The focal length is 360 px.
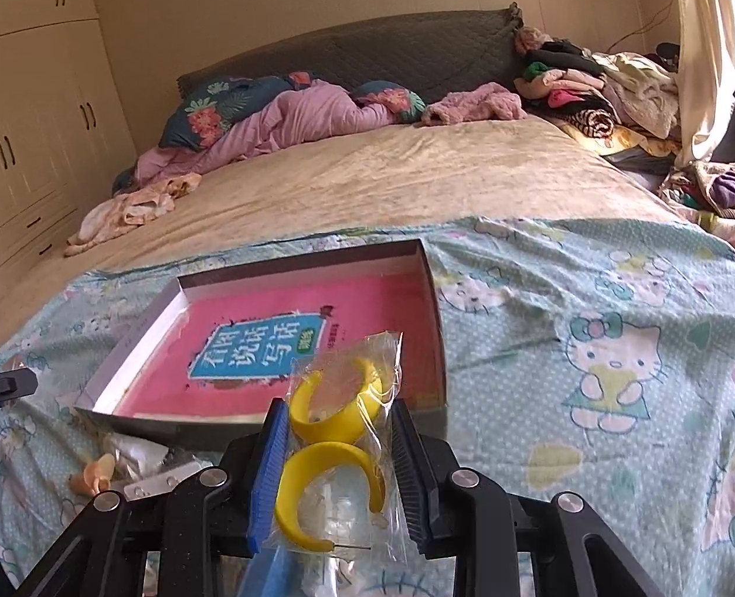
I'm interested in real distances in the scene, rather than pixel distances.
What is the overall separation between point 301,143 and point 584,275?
4.423 feet

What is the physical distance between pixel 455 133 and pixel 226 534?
3.966ft

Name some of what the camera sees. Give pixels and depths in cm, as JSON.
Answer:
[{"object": "blue box", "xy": [265, 580], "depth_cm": 13.0}, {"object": "beige blanket", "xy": [371, 182], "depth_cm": 69.6}]

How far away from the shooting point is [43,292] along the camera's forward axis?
0.650 m

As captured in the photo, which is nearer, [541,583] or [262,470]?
[541,583]

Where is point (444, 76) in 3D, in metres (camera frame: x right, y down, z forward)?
(0.431, -1.188, 1.631)

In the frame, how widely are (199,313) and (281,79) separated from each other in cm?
157.8

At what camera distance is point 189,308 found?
0.401 metres

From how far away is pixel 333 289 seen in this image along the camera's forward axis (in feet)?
1.241

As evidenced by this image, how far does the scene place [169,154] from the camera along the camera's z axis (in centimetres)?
126.7

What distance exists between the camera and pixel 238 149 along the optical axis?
4.535ft

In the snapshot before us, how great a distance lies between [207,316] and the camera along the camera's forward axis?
1.234 feet

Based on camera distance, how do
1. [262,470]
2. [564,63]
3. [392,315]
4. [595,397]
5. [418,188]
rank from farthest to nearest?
[564,63]
[418,188]
[392,315]
[595,397]
[262,470]

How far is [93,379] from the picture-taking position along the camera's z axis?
0.825 ft

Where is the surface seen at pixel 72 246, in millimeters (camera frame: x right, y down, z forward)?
(-961, -190, 884)

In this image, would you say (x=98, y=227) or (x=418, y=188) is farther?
(x=98, y=227)

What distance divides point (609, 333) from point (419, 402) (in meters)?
0.168

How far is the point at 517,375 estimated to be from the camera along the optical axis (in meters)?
0.234
